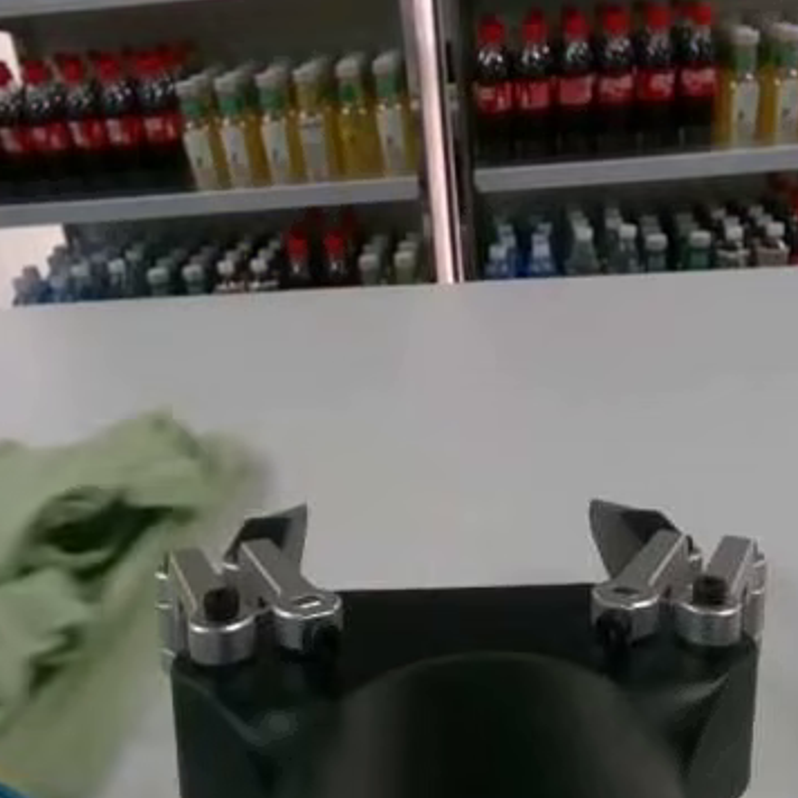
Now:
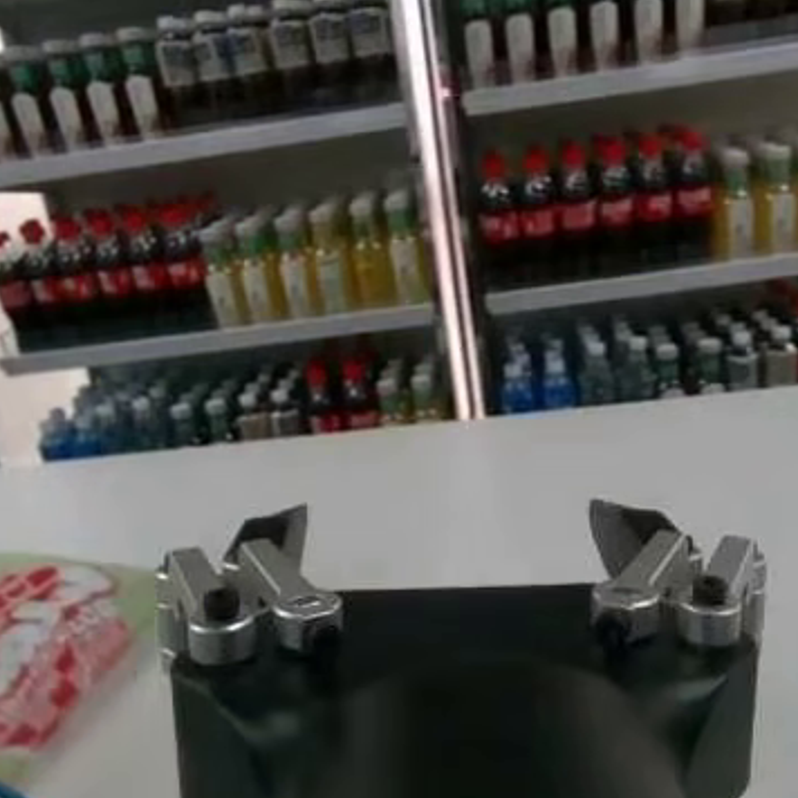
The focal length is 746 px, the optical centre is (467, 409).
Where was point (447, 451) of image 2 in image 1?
[407, 314]
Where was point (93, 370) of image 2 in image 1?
[68, 230]
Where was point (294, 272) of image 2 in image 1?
[276, 134]
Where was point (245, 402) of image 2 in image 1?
[223, 270]
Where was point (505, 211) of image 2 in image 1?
[500, 81]
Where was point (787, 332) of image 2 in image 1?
[781, 229]
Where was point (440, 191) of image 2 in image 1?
[433, 58]
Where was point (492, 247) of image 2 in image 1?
[483, 120]
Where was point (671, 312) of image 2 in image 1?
[664, 202]
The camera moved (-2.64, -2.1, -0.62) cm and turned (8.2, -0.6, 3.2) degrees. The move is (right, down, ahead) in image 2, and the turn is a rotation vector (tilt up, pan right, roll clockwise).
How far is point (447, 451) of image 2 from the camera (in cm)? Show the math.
Same point in image 1: (407, 314)
Lens distortion: small
Without the rotation = (407, 314) rotated by (-8.2, 0.6, -3.2) degrees = (413, 424)
Parallax in x = 413 - 447 = -34 px
Pixels from centre = 413 - 467 = -54 px
Depth = (focal length × move right - pixels from centre × move ahead) / parallax = (746 × (-2.64) - (-54) × (-0.62)) / (-34) = (-1969.44 - 33.48) / (-34) = -2002.92 / (-34) = 58.9 cm
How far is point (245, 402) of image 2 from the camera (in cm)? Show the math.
Same point in image 1: (223, 270)
Lens distortion: small
Without the rotation = (223, 270) rotated by (-8.2, 0.6, -3.2) degrees = (231, 392)
Parallax in x = 231 - 245 = -14 px
Pixels from centre = 231 - 467 = -236 px
Depth = (focal length × move right - pixels from centre × move ahead) / parallax = (746 × (-2.64) - (-236) × (-0.62)) / (-14) = (-1969.44 - 146.32) / (-14) = -2115.76 / (-14) = 151.1 cm
